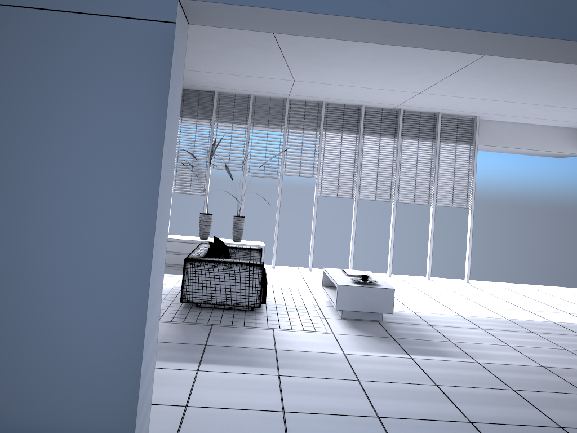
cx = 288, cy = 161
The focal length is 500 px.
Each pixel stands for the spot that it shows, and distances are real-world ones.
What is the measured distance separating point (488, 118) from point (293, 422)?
25.3ft

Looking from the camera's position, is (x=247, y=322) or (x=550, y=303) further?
(x=550, y=303)

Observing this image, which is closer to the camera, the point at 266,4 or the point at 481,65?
the point at 266,4

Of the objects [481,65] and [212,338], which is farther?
[481,65]

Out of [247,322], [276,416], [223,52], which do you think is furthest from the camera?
[223,52]

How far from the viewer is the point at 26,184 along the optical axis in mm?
2570

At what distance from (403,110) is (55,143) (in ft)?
24.8

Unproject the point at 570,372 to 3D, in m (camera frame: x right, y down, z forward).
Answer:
(2.48, 1.85, 4.37)

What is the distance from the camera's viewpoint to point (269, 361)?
13.1 ft

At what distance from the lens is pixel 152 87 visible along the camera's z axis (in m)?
2.64

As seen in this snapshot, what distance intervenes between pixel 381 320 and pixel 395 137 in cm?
429

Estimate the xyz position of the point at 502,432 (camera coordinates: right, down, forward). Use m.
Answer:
(1.32, 1.68, 3.07)

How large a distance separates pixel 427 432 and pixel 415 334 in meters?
2.25

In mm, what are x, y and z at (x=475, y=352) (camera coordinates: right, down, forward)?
(1773, 1816, 4715)

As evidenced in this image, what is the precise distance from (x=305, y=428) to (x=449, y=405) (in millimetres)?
1149

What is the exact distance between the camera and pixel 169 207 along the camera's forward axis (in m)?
2.58

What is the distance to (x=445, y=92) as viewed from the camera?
24.6 ft

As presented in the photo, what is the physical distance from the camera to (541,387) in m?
3.92

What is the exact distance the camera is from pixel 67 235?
257 centimetres

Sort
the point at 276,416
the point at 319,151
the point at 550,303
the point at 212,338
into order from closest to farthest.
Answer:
the point at 276,416 → the point at 212,338 → the point at 550,303 → the point at 319,151

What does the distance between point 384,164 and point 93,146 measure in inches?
280

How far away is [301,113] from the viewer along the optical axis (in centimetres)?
906

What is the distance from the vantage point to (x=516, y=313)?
6.69 metres
